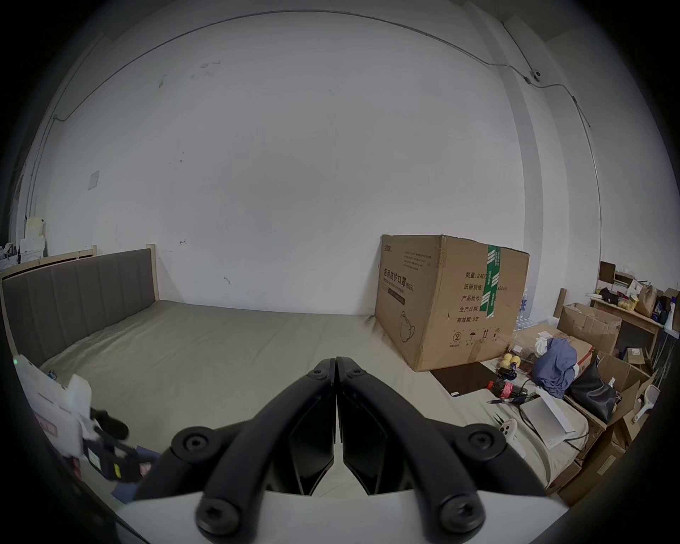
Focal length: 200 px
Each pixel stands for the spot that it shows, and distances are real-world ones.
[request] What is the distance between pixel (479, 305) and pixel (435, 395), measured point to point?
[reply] About 36.7 centimeters
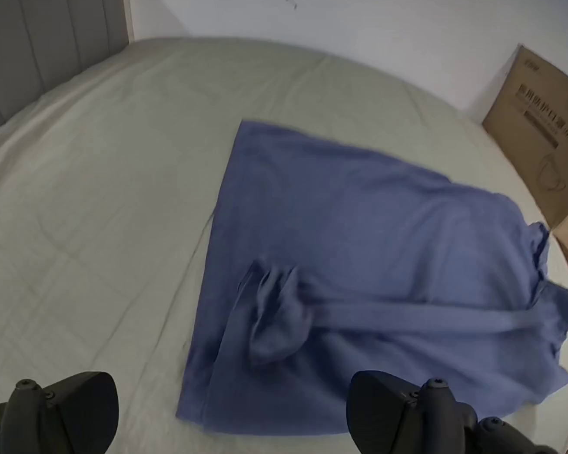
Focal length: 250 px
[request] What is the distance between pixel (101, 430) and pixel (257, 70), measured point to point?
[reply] About 58.3 centimeters
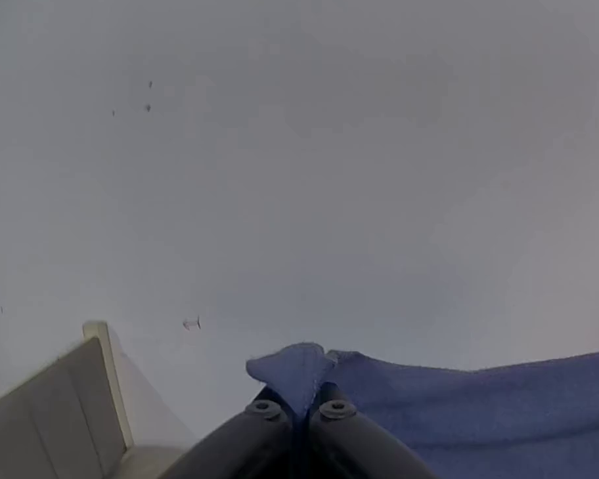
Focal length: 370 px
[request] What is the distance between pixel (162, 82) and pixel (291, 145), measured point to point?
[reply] About 36.9 centimeters
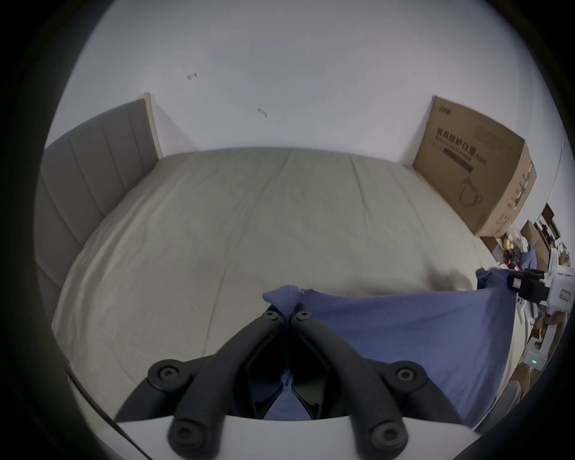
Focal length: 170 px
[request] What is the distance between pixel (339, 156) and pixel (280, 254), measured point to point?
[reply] About 63.2 centimeters
